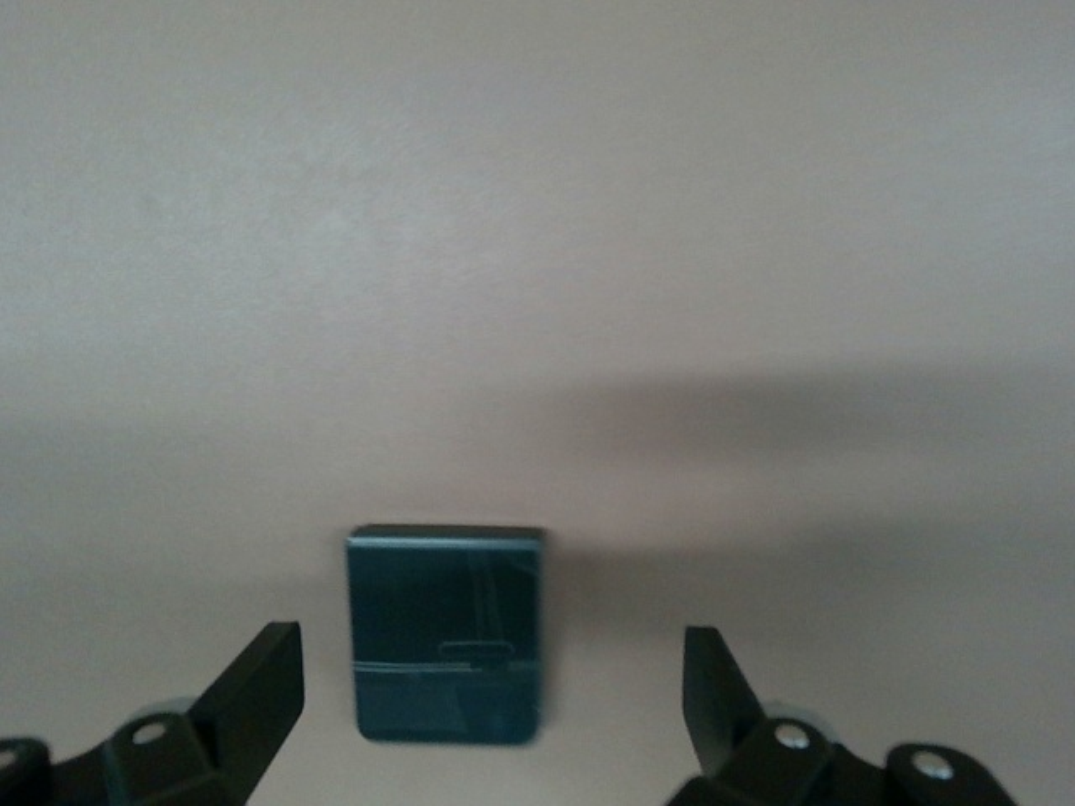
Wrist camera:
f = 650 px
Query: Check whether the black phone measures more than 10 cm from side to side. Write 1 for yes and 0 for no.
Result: 0
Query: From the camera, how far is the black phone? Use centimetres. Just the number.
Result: 24.1
